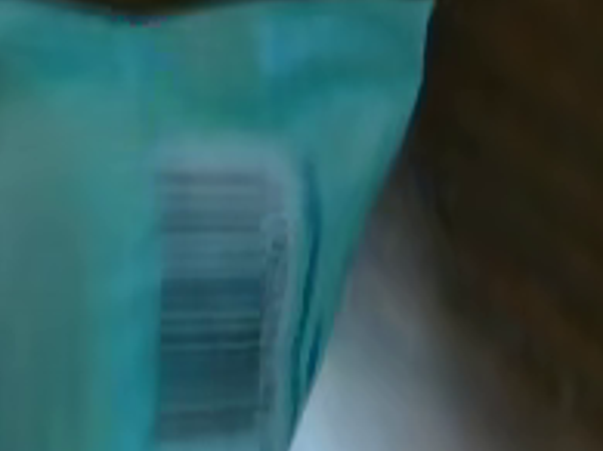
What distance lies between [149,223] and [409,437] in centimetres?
5.1

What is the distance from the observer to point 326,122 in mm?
95

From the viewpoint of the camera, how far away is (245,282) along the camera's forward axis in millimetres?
88

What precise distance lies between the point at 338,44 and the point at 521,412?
1.91 inches

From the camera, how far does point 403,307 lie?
0.117m

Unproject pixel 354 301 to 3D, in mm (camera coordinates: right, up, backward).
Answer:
(5, -8, -118)

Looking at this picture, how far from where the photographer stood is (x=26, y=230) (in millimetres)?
81

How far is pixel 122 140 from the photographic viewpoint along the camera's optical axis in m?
0.084

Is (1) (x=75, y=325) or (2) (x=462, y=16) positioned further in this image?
(2) (x=462, y=16)

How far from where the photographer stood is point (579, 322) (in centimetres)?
11.7

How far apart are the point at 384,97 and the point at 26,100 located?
0.036 m

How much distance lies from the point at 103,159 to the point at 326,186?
0.071 ft

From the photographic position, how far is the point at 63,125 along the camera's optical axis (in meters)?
0.083

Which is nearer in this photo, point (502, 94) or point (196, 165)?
point (196, 165)

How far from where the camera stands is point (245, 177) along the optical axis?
0.289ft

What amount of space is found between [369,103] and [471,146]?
1.8cm

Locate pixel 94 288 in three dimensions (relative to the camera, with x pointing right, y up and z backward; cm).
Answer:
(-1.7, -0.5, -8.3)

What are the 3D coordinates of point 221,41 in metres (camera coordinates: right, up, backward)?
(-0.008, 0.018, -0.095)

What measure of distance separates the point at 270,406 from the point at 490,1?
0.159 feet

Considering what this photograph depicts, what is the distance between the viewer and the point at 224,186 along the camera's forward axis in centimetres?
8.7

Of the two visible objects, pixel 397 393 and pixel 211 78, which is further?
pixel 397 393
